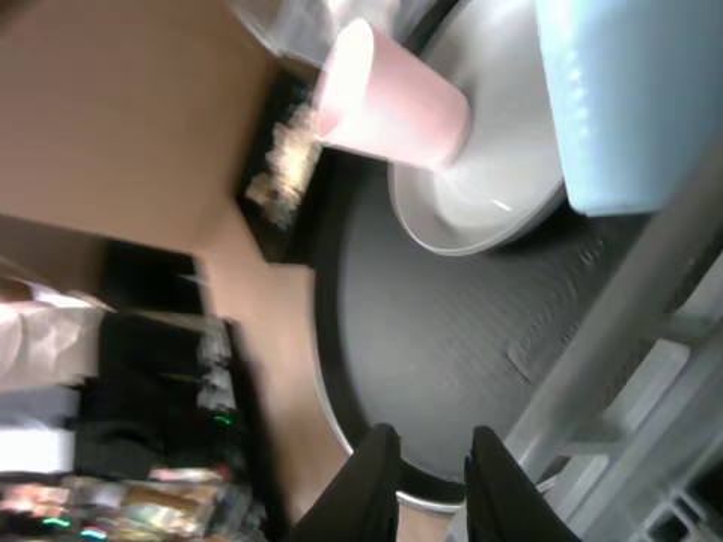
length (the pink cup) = 104mm
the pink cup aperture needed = 65mm
